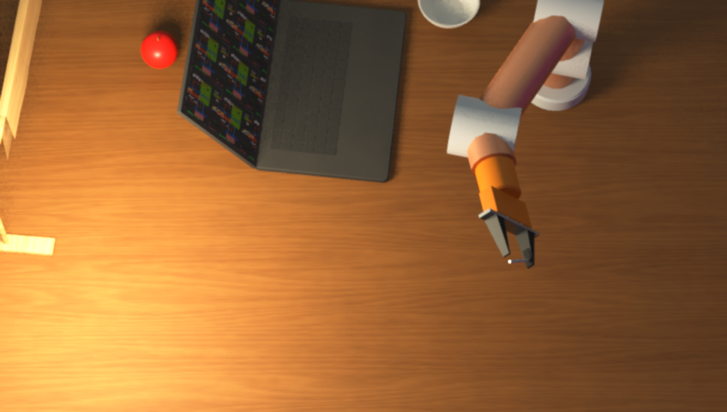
Input: What's the depth to the laptop located at column 296, row 84? Measure in m.
Output: approx. 3.29 m
Input: From this vantage point, how far off is pixel column 512, row 379? Measure in m.
Output: approx. 3.07 m
Input: Pixel column 33, row 142 — depth? Measure in m.
Output: approx. 3.24 m
Input: Can you tell how far pixel column 370, row 402 is from the camera? Measure in m.
Output: approx. 3.04 m
Input: Please tell me the depth of pixel column 161, row 32 as seen from the camera. Measure in m.
Output: approx. 3.28 m
